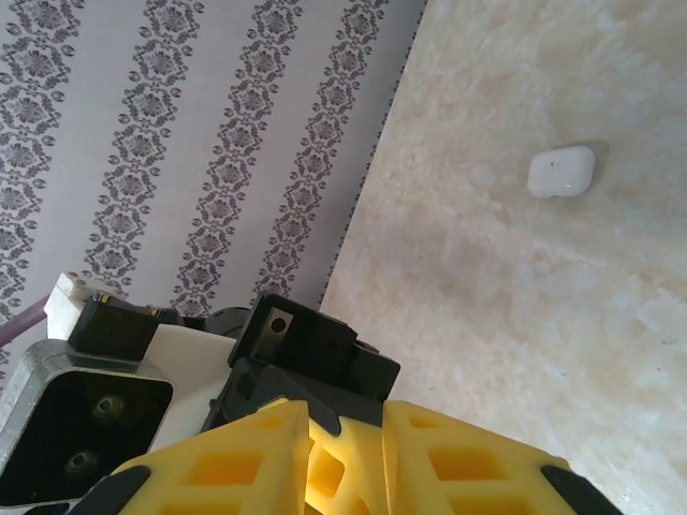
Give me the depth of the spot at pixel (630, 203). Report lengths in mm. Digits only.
342
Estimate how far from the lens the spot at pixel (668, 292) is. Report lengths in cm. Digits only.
31
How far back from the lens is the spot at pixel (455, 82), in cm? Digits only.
56
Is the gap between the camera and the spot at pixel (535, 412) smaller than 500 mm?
Yep.
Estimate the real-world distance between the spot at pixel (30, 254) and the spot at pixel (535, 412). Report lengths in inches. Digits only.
26
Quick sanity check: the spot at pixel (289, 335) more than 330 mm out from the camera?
Nope.
